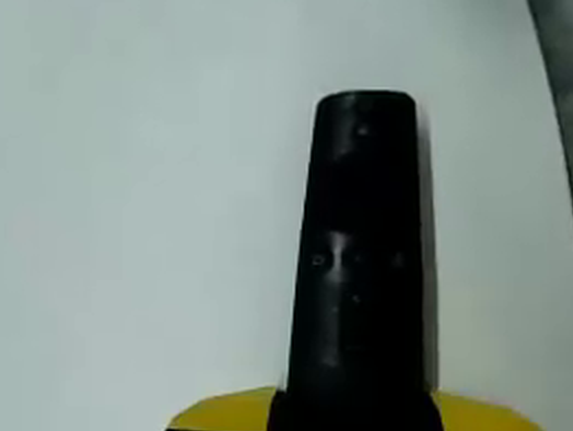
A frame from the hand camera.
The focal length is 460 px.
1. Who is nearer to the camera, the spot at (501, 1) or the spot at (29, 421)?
The spot at (29, 421).
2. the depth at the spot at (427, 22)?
20.0 centimetres.
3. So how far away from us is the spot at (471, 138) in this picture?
16.6 centimetres.
